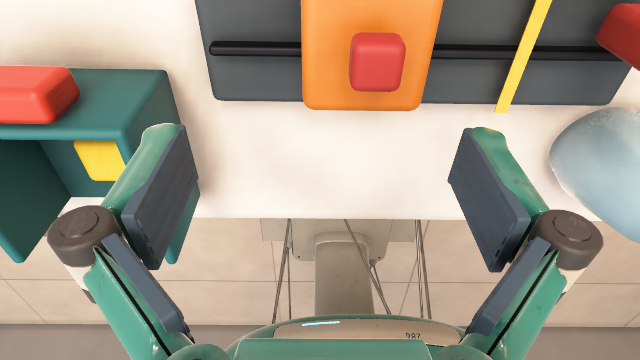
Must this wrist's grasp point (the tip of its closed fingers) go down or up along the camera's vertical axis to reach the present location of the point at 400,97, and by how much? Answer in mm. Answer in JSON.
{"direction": "up", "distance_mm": 22}

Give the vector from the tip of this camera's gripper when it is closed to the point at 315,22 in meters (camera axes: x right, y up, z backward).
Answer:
(-0.003, 0.043, 0.012)

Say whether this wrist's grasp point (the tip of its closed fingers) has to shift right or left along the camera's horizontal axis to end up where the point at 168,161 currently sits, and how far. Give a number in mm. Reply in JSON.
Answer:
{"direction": "left", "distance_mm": 49}

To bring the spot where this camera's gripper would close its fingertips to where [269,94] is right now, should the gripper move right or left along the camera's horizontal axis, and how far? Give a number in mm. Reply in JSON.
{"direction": "left", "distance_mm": 26}

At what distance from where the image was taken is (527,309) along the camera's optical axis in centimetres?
8.1

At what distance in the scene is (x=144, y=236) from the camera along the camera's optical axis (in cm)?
10.0

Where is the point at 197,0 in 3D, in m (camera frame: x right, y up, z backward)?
(-0.050, 0.074, -0.151)

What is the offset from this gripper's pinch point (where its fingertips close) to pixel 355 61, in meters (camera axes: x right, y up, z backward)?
(0.009, 0.025, 0.027)

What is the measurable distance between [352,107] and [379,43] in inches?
1.63

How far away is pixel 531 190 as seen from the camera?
10.4 centimetres

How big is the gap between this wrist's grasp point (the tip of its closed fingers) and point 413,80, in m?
0.043

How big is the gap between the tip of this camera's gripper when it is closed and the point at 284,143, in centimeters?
8.8

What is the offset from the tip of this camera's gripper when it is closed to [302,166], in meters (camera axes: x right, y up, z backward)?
(-0.013, -0.002, -0.096)

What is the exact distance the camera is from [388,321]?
537 mm

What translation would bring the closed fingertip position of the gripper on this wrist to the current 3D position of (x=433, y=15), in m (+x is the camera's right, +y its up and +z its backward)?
(0.036, 0.045, 0.013)

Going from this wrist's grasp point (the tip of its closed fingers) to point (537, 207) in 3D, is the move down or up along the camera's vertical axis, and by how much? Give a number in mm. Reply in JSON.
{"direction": "down", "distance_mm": 18}

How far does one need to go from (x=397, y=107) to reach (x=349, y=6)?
0.043m

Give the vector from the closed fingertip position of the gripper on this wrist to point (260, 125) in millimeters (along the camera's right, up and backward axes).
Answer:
(-36, 21, -76)

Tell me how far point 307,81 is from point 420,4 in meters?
0.047

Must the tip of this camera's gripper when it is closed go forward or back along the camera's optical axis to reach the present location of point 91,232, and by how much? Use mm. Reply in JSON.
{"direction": "back", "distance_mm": 48}
